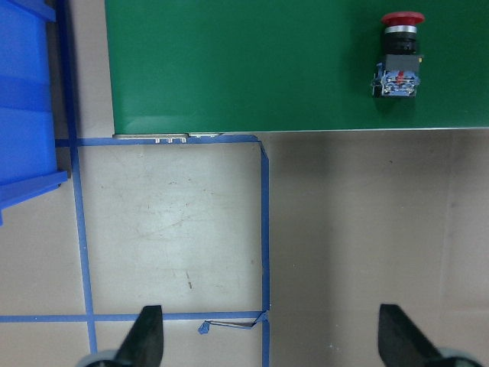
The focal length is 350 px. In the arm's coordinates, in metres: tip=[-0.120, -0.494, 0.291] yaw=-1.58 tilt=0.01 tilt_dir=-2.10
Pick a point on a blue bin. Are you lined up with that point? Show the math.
Blue bin: at (29, 173)
Going straight down, the gripper lands at: (254, 201)
Error right in the image ≈ -0.247 m
Error up in the image ≈ 0.047 m
Image right, in the arm's axes = (cos(yaw), sin(yaw)) = (cos(-1.58), sin(-1.58)) = (-0.009, -1.000)
Image up, in the arm's axes = (-sin(yaw), cos(yaw)) = (1.000, -0.009)
Move = error right * image right + error up * image up = -0.247 * (-0.009, -1.000) + 0.047 * (1.000, -0.009) = (0.049, 0.247) m
New position = tip + move = (-0.120, -0.494) + (0.049, 0.247) = (-0.071, -0.247) m
Length of the move = sqrt(0.049^2 + 0.247^2) = 0.252 m
Lined up (within 0.02 m)? 0.252 >= 0.02, so no
